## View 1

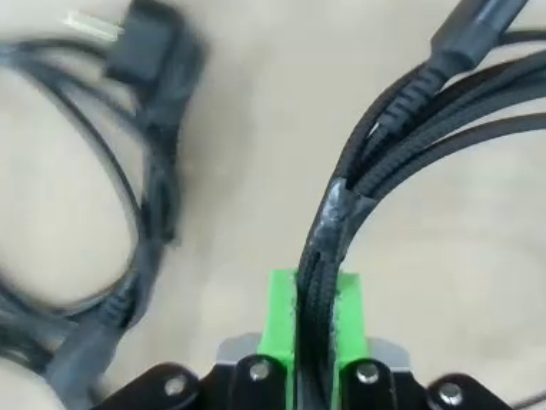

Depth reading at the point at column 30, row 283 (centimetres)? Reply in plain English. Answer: Seen from the camera, the point at column 30, row 283 lies at a depth of 24.4 centimetres.
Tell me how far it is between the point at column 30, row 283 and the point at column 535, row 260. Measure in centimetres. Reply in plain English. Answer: The distance of the point at column 30, row 283 from the point at column 535, row 260 is about 24.4 centimetres.
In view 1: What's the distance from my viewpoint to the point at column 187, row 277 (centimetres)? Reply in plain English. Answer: The point at column 187, row 277 lies at roughly 23.3 centimetres from the camera.
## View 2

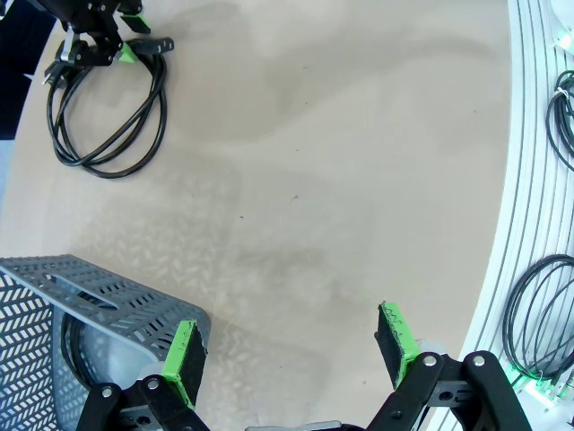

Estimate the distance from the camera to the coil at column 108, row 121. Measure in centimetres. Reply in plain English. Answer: Judging by eye, the coil at column 108, row 121 is 30.9 centimetres from the camera.
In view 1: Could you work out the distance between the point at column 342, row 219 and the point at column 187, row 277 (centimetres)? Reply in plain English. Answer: Taking depth into account, the point at column 342, row 219 and the point at column 187, row 277 are 12.7 centimetres apart.
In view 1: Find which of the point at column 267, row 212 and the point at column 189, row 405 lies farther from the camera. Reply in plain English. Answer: As for the point at column 267, row 212 and the point at column 189, row 405, the farther away is the point at column 267, row 212.
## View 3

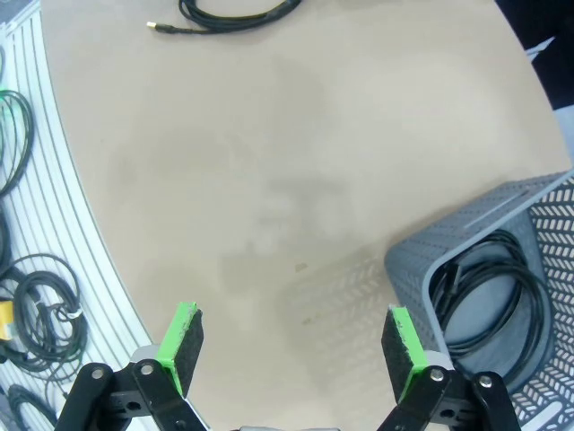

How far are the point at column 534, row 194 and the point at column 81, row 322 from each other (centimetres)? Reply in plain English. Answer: Taking depth into account, the point at column 534, row 194 and the point at column 81, row 322 are 64.4 centimetres apart.
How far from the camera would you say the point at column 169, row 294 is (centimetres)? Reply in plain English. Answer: Measured from the camera, the point at column 169, row 294 is 33.5 centimetres away.
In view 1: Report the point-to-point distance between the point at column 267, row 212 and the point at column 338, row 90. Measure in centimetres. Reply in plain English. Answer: distance from the point at column 267, row 212 to the point at column 338, row 90 is roughly 5.8 centimetres
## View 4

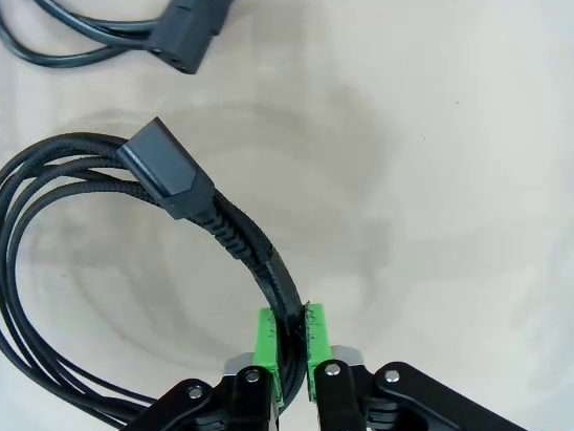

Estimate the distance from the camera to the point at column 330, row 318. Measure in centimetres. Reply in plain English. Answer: From the viewpoint of this photo, the point at column 330, row 318 is 21.5 centimetres away.
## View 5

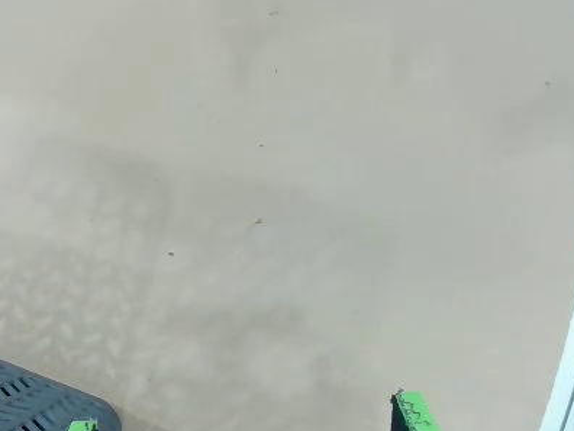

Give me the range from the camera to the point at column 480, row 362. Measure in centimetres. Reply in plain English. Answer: The point at column 480, row 362 appears at a camera distance of 29.6 centimetres.
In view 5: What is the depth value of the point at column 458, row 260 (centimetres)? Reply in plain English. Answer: The point at column 458, row 260 sits 29.9 centimetres from the camera.
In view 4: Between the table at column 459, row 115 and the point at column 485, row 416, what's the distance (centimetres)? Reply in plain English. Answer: In the real scene, the table at column 459, row 115 and the point at column 485, row 416 are separated by 14.7 centimetres, point to point.
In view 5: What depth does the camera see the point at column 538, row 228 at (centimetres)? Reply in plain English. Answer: From the lens, the point at column 538, row 228 is about 30.1 centimetres away.
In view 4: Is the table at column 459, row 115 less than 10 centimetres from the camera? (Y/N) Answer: N
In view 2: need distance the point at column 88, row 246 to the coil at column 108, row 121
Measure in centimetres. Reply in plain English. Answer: The real-world distance between the point at column 88, row 246 and the coil at column 108, row 121 is approximately 14.0 centimetres.
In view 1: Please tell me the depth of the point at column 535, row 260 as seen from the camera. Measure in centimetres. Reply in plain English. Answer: Judging by eye, the point at column 535, row 260 is 21.4 centimetres from the camera.
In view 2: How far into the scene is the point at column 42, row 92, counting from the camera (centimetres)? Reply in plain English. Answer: The image puts the point at column 42, row 92 at a depth of 31.6 centimetres.
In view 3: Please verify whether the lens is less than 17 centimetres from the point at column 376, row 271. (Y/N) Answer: N
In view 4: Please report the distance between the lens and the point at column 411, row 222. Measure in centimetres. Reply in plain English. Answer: In camera coordinates, the point at column 411, row 222 has a depth of 19.5 centimetres.
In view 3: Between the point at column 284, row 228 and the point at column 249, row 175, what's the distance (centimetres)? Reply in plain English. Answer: As the crow flies, the point at column 284, row 228 to the point at column 249, row 175 is 6.4 centimetres.
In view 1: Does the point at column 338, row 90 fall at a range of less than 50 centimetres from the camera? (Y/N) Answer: Y
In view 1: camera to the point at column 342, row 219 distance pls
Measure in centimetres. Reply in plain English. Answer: The distance between the lens and the point at column 342, row 219 is 12.3 centimetres.
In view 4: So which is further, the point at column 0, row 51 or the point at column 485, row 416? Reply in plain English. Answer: Out of the point at column 0, row 51 and the point at column 485, row 416, the one further from the camera is the point at column 0, row 51.
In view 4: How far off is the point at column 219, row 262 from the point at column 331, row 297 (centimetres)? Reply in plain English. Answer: The real-world distance between the point at column 331, row 297 and the point at column 219, row 262 is approximately 6.6 centimetres.
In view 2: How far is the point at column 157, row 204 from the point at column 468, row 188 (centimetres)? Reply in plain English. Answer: Going straight from the point at column 157, row 204 to the point at column 468, row 188 covers 30.9 centimetres.
